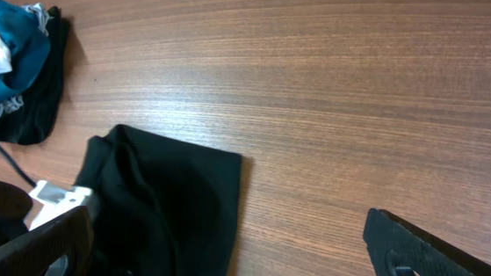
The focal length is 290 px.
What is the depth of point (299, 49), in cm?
34.7
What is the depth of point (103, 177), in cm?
39.1
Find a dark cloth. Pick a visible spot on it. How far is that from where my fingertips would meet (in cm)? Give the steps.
Where the fingertips would meet: at (233, 221), depth ~ 9.5 cm
Dark cloth: at (23, 127), depth ~ 47.5 cm
Forward = object depth - fingertip depth = 47.5 - 9.5 = 38.0 cm
Right of the fingertips ~ -35.5 cm
Down from the fingertips ~ -1.8 cm
Total distance = sqrt(forward**2 + right**2 + down**2) = sqrt(38.0**2 + (-35.5)**2 + (-1.8)**2) = 52.0 cm
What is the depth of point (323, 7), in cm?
34.6
